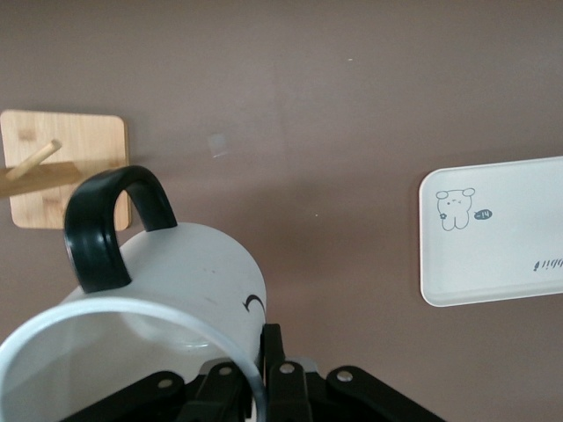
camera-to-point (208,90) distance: 46.2 cm.
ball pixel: Not visible.
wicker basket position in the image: Not in this picture.
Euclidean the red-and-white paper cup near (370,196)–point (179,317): Not in the image.
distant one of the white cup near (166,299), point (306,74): Point (306,74).
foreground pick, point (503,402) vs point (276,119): Point (276,119).
